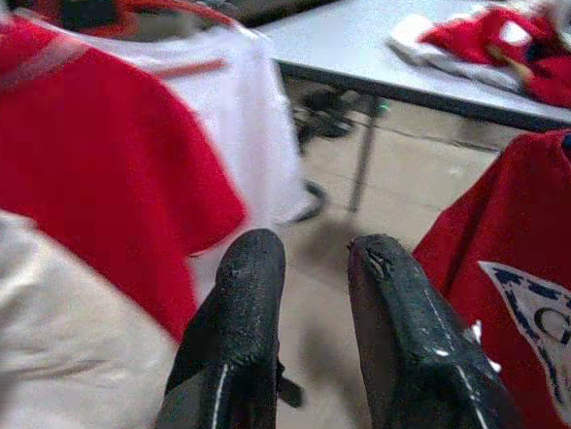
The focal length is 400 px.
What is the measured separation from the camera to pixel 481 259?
41.0 centimetres

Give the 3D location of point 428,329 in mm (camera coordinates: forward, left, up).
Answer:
(61, -22, -18)

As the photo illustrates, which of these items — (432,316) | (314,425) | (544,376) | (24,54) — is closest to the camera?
(432,316)

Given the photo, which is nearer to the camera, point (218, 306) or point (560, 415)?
point (218, 306)

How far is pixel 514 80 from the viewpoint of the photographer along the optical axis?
480 mm

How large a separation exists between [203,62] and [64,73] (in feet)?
0.518

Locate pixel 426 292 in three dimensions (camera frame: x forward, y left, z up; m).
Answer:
(0.067, -0.024, -0.013)

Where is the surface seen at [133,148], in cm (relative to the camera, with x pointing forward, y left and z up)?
(36.5, 14.0, 6.1)

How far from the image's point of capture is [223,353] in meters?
0.058

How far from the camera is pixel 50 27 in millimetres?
309

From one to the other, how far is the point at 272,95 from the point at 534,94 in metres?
0.310

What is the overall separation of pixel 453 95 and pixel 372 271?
47.4 centimetres

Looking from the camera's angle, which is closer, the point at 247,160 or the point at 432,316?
the point at 432,316

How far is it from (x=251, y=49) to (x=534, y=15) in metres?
0.353

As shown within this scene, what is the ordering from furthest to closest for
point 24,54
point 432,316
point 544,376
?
point 544,376 → point 24,54 → point 432,316

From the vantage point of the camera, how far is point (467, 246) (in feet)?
1.394

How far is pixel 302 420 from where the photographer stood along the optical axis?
34.81 inches

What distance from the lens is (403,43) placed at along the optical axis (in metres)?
0.590

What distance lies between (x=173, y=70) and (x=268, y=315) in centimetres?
41.7

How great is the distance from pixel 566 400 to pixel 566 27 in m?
0.407

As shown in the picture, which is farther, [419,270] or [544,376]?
[544,376]

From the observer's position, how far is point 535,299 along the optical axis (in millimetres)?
383

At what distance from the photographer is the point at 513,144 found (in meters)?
0.350
